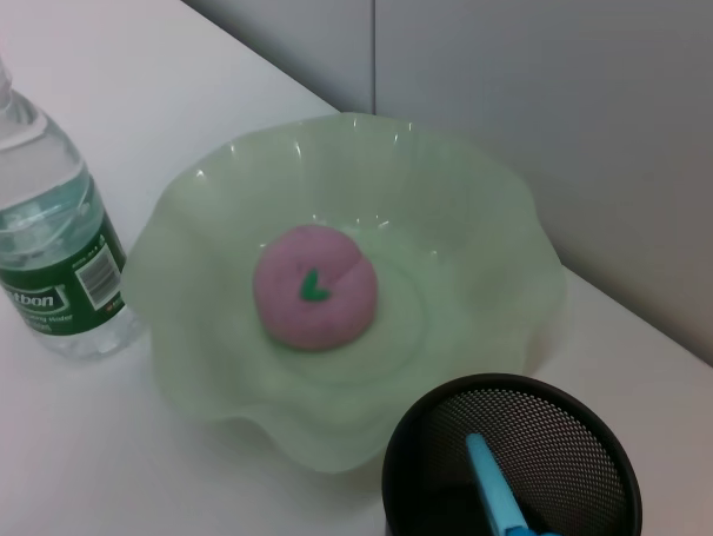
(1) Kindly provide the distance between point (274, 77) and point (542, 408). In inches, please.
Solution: I'd say 14.4 inches.
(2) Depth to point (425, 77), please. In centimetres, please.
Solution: That's 43.8 centimetres.
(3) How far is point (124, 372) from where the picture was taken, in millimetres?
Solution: About 382 millimetres from the camera.
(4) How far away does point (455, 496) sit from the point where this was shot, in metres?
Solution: The camera is 0.328 metres from point (455, 496).
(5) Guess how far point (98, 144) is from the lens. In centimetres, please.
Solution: It's about 49.8 centimetres away.
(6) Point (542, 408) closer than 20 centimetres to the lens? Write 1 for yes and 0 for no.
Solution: 0
